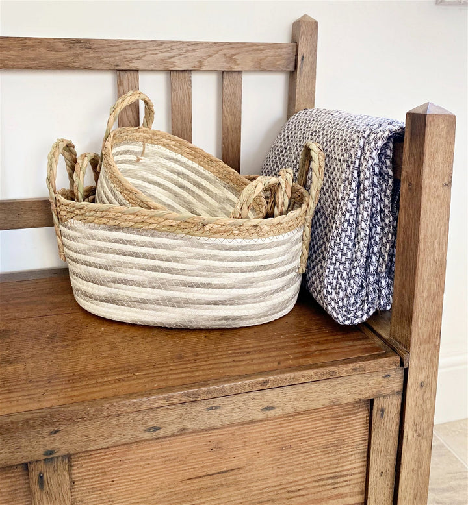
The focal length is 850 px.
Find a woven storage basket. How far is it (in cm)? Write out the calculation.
Location: (184, 250)
Opposite edges: (59, 245), (307, 256)
Size in the image = √((307 − 59)² + (256 − 245)²) = 248 px
Physical size ≈ 32.4 cm
Depth = focal length × physical size / size in the image = 850 × 32.4 / 248 = 111.0 cm
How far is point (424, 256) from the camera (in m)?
1.051
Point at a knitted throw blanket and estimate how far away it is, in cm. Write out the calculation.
Location: (347, 208)
Opposite edges: (335, 111), (361, 321)
Size in the image = √((361 − 335)² + (321 − 111)²) = 212 px
Physical size ≈ 28.3 cm
Depth = focal length × physical size / size in the image = 850 × 28.3 / 212 = 113.5 cm
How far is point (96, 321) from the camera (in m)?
1.159
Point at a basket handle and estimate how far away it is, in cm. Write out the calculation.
Location: (317, 169)
Opposite edges: (303, 272), (314, 142)
Size in the image = √((314 − 303)² + (272 − 142)²) = 130 px
Physical size ≈ 17.5 cm
Depth = focal length × physical size / size in the image = 850 × 17.5 / 130 = 114.4 cm
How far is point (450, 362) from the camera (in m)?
1.615
